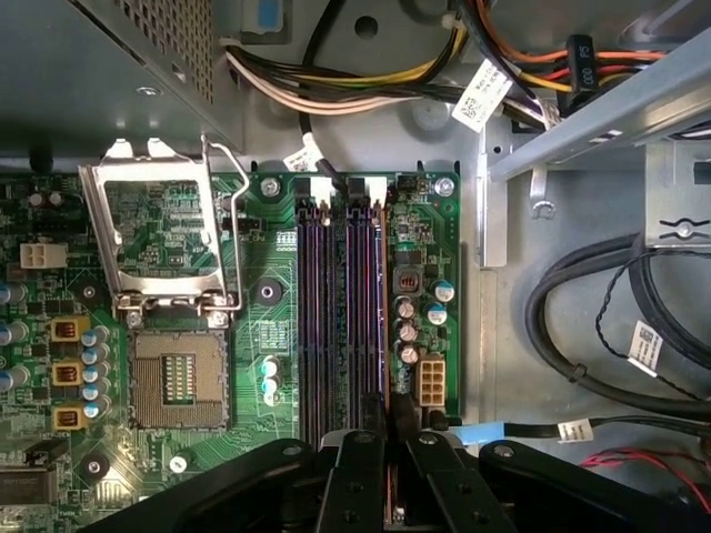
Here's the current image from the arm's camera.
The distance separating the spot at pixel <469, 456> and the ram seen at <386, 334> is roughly 7.1 cm.
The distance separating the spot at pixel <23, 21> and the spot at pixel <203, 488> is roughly 9.5 cm.
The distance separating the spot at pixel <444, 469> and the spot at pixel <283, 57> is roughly 17.3 cm.
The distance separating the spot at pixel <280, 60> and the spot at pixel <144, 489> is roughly 19.5 cm.
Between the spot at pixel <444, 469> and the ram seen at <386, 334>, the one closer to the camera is the spot at pixel <444, 469>.
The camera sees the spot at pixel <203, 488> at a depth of 8.7 cm.
